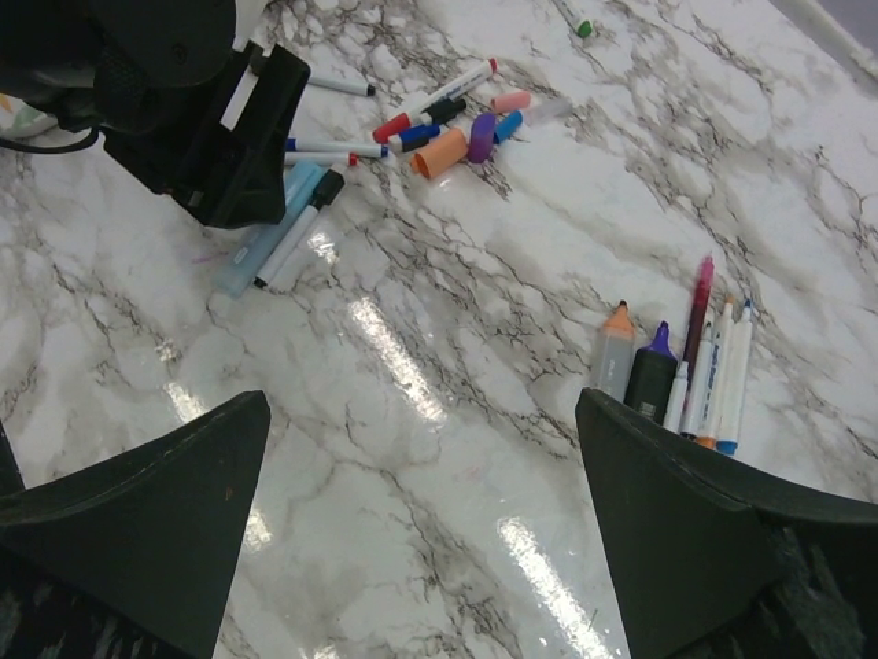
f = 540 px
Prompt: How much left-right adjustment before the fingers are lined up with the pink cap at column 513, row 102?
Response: 66 mm right

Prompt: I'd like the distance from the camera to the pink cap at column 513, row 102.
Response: 433 mm

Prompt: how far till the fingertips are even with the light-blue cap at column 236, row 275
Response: 190 mm

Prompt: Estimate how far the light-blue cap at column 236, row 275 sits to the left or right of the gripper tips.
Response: 135 mm left

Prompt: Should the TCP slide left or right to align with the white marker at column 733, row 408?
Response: Right

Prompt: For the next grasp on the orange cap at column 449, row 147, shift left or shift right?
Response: Right

